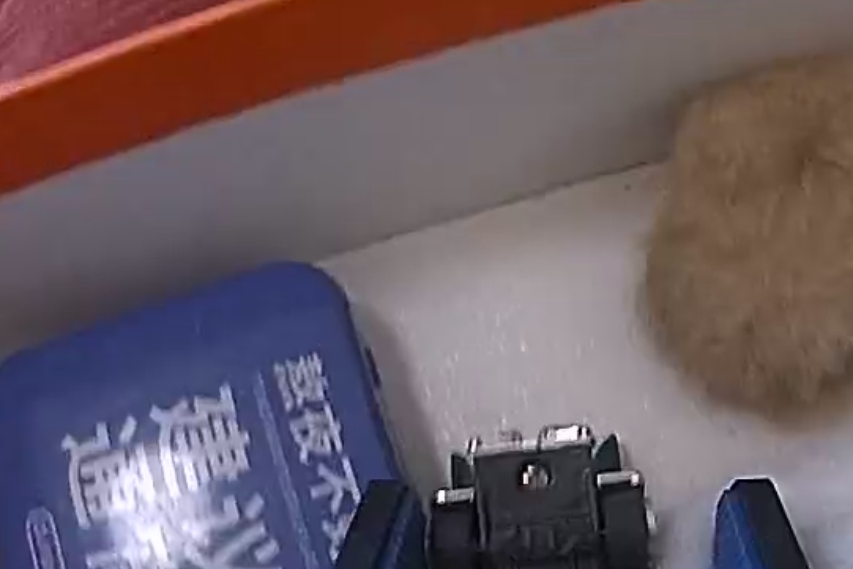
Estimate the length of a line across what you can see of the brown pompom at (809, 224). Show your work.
Real size ≈ 5.8 cm
Opposite edges: (765, 411), (850, 57)
Size in the image = √((850 − 765)² + (411 − 57)²) = 364 px
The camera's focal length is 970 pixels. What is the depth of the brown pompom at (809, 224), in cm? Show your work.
Depth = focal length × real size / size in the image = 970 × 5.8 / 364 = 15.5 cm
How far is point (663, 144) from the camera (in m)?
0.162
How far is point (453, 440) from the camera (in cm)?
14.9
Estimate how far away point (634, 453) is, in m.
0.147
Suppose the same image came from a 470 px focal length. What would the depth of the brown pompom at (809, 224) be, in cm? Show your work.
Depth = focal length × real size / size in the image = 470 × 5.8 / 364 = 7.5 cm
